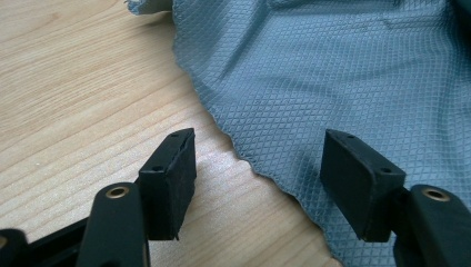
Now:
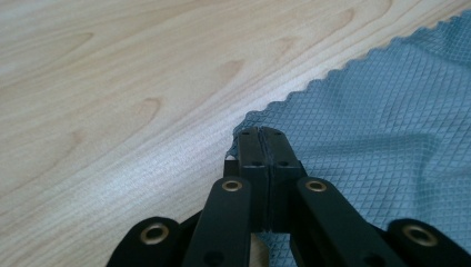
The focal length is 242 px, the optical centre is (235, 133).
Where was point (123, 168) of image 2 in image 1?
[86, 30]
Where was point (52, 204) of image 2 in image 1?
[32, 48]
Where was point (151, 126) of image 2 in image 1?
[110, 10]
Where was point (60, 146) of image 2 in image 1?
[42, 21]
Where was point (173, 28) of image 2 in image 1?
out of view
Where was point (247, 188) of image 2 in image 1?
on the gripper
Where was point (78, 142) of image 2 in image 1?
[55, 19]
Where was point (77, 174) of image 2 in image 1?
[52, 33]
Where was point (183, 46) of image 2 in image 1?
out of view
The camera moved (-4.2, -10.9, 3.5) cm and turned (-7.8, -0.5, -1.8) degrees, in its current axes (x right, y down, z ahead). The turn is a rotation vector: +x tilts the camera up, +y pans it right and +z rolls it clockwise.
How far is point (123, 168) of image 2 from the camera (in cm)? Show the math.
Match in image 1: (86, 30)
Lens distortion: small
Without the rotation = (86, 30) rotated by (7.8, 0.5, 1.8) degrees = (82, -16)
Parallax in y = -16 - 168 = -184 px
Pixels from centre = -16 - 133 = -149 px
Depth = (focal length * move down - pixels from centre * move ahead) / parallax = (242 * (-10.9) - (-149) * 3.5) / (-184) = (-2637.8 - (-521.5)) / (-184) = -2116.3 / (-184) = 11.5 cm
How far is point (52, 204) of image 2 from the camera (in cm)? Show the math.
Match in image 1: (32, 48)
Lens distortion: small
Without the rotation = (32, 48) rotated by (7.8, 0.5, 1.8) degrees = (27, 3)
Parallax in y = 3 - 204 = -201 px
Pixels from centre = 3 - 133 = -130 px
Depth = (focal length * move down - pixels from centre * move ahead) / parallax = (242 * (-10.9) - (-130) * 3.5) / (-201) = (-2637.8 - (-455)) / (-201) = -2182.8 / (-201) = 10.9 cm
